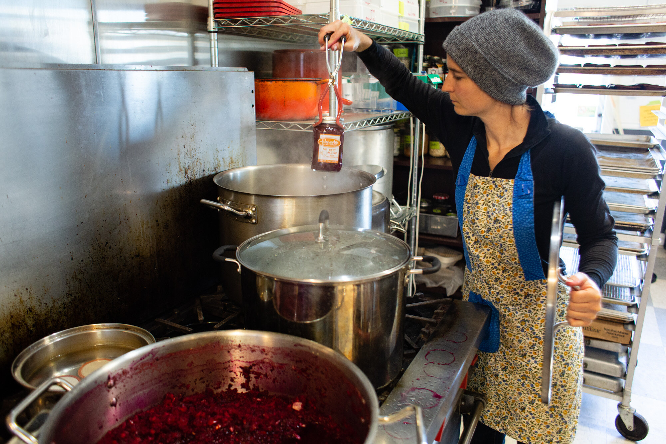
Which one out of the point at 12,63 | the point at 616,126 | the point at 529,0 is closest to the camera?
the point at 12,63

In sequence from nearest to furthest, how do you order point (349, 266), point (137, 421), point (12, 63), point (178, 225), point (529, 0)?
point (137, 421) → point (349, 266) → point (12, 63) → point (178, 225) → point (529, 0)

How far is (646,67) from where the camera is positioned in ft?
7.04

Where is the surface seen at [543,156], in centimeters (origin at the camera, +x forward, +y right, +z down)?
(127, 56, -17)

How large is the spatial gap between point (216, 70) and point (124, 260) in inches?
24.7

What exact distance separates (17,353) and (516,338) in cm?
128

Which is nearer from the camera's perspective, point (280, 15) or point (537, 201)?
point (537, 201)

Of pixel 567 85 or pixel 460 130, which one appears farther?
pixel 567 85

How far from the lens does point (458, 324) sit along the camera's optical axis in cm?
124

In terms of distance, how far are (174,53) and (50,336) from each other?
4.01ft

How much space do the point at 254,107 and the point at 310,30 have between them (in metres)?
0.83

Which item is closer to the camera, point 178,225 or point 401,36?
point 178,225

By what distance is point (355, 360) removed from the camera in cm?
90

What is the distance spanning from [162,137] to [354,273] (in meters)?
0.73

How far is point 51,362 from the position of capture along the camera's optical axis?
3.01 ft

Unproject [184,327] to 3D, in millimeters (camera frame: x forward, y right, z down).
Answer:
(1162, -362, 257)

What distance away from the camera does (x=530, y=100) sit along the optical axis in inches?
52.3

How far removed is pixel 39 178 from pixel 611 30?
2386 millimetres

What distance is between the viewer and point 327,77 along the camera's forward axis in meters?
2.03

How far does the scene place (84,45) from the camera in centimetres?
138

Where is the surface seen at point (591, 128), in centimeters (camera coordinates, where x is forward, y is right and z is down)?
(513, 278, -101)

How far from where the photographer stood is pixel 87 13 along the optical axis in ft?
4.53

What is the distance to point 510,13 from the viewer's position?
3.90 feet
